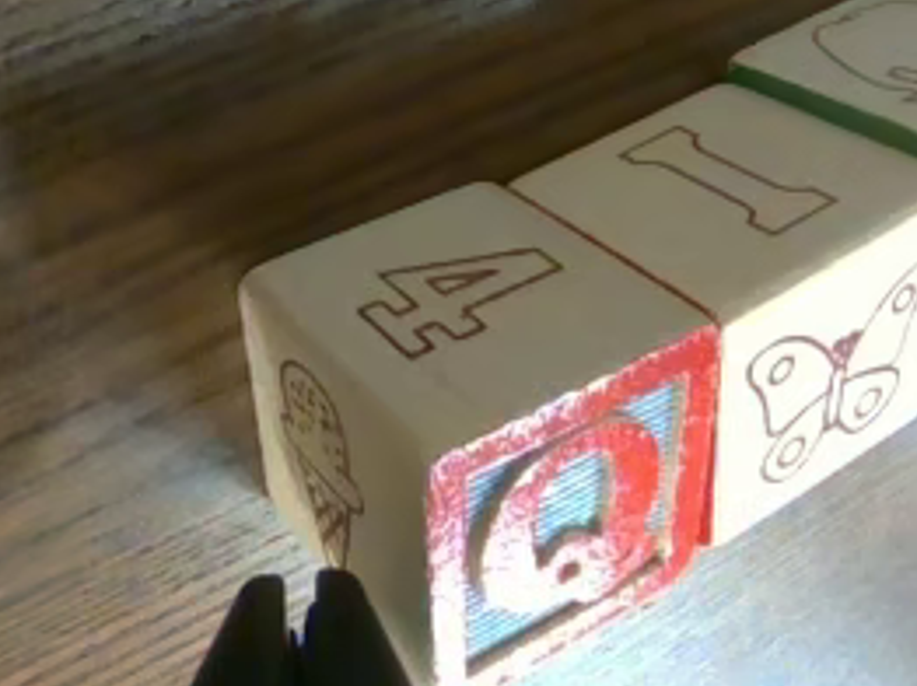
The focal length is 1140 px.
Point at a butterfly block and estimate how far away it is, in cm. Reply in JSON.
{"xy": [764, 208], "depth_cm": 10.3}
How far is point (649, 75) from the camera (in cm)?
12.1
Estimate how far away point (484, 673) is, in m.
0.10
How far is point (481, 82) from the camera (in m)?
0.11
